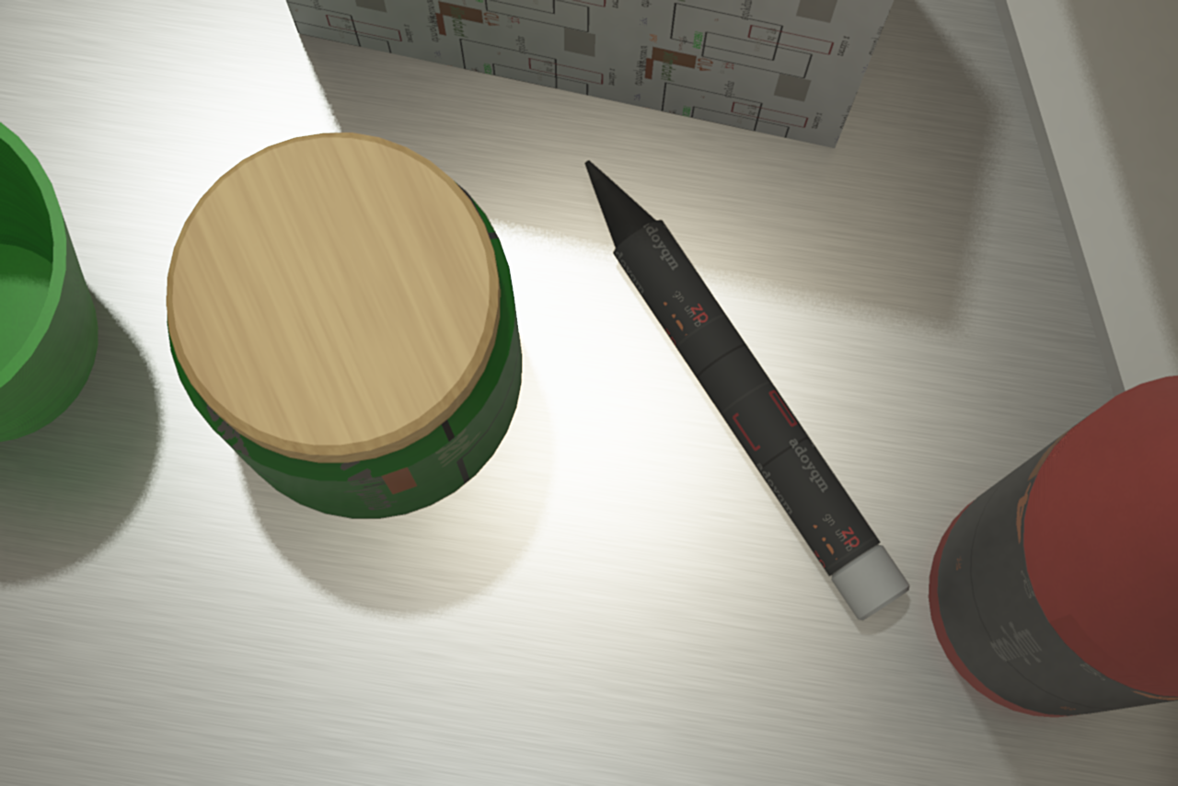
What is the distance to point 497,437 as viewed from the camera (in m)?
0.545

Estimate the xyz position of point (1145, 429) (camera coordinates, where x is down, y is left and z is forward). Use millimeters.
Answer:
(7, -109, 404)

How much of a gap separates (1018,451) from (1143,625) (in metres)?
0.166

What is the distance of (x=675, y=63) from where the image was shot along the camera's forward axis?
1.780ft

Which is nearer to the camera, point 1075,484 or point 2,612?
point 1075,484

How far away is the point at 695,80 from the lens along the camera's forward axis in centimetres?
55.2

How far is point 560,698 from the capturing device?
1.809ft

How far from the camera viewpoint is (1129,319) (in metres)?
0.560

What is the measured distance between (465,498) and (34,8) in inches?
7.43

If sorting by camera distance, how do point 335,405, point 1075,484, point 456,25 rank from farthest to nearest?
point 456,25 > point 335,405 > point 1075,484

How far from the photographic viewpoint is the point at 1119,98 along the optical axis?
572 millimetres

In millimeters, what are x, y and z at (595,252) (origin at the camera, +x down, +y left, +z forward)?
(-39, -2, 575)

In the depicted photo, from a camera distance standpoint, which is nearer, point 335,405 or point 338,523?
point 335,405

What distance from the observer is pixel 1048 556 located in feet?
1.367

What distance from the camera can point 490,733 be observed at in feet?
1.803

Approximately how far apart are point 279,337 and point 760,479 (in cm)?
15.3

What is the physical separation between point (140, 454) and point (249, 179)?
11.6cm
